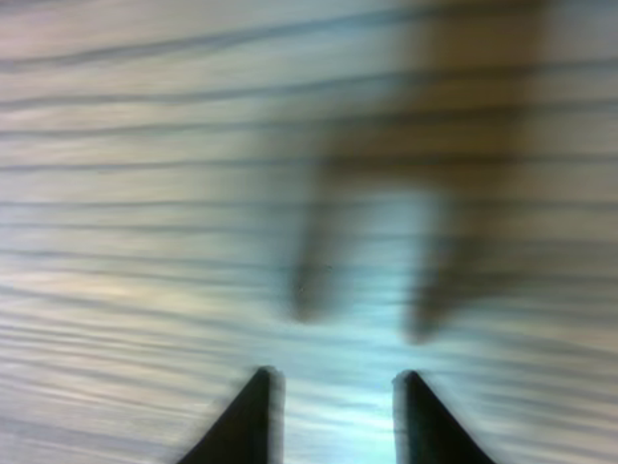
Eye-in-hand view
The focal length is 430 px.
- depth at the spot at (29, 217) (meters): 0.111
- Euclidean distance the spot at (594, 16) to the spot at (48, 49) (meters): 0.096
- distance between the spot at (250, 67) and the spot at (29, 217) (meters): 0.071
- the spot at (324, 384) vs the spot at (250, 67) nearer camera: spot at (250, 67)
